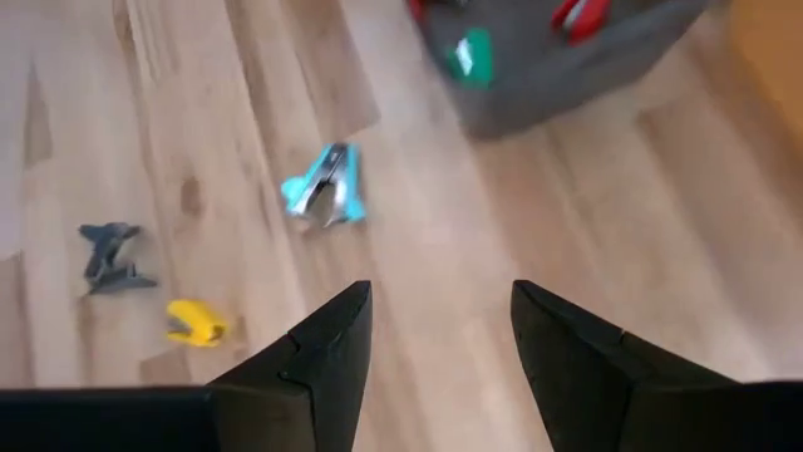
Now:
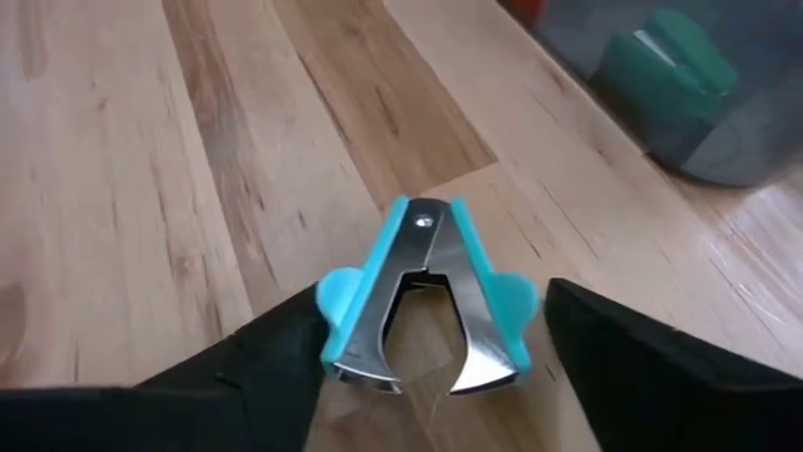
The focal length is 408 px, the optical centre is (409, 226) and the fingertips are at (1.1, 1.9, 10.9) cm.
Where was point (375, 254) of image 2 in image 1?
[310, 171]
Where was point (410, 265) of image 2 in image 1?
[322, 177]
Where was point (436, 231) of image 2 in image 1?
[336, 162]
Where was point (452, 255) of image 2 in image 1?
[341, 173]
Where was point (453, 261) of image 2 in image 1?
[337, 176]
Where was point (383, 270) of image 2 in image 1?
[312, 179]
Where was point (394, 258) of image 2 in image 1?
[317, 173]
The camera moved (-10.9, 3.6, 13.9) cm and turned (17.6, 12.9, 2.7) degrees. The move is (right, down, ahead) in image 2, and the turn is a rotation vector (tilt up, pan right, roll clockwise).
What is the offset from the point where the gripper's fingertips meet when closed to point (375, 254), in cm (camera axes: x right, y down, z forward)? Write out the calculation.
Match in image 1: (310, 171)
Lens distortion: small
Without the rotation = (310, 171) rotated by (-17.6, -12.9, -2.7) degrees = (204, 306)
Parallax in x = 204 − 375 = -171 px
Pixels from centre = 204 − 409 = -205 px
Depth = (focal length × move right − pixels from centre × move ahead) ÷ parallax = (408 × (-10.9) − (-205) × 13.9) ÷ (-171) = (-4447.2 − (-2849.5)) ÷ (-171) = -1597.7 ÷ (-171) = 9.3 cm
Right of the camera = (x − centre x) × depth ÷ focal length = (375 − 409) × 9.3 ÷ 408 = -0.8 cm
Down from the camera = (y − centre y) × depth ÷ focal length = (254 − 226) × 9.3 ÷ 408 = 0.6 cm
From the fingertips = (right, down, depth) − fingertips = (-0.8, 0.6, 9.3) − (1.1, 1.9, 10.9) = (-1.9, -1.3, -1.6) cm
Between the fingers? maybe
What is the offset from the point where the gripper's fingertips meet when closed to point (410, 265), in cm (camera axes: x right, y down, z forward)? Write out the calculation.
Match in image 1: (322, 177)
Lens distortion: small
Without the rotation = (322, 177) rotated by (-17.6, -12.9, -2.7) degrees = (217, 312)
Parallax in x = 217 − 410 = -193 px
Pixels from centre = 217 − 409 = -192 px
Depth = (focal length × move right − pixels from centre × move ahead) ÷ parallax = (408 × (-10.9) − (-192) × 13.9) ÷ (-193) = (-4447.2 − (-2668.8)) ÷ (-193) = -1778.4 ÷ (-193) = 9.2 cm
Right of the camera = (x − centre x) × depth ÷ focal length = (410 − 409) × 9.2 ÷ 408 = 0.0 cm
Down from the camera = (y − centre y) × depth ÷ focal length = (265 − 226) × 9.2 ÷ 408 = 0.9 cm
From the fingertips = (right, down, depth) − fingertips = (0.0, 0.9, 9.2) − (1.1, 1.9, 10.9) = (-1.1, -1.0, -1.7) cm
Between the fingers? maybe
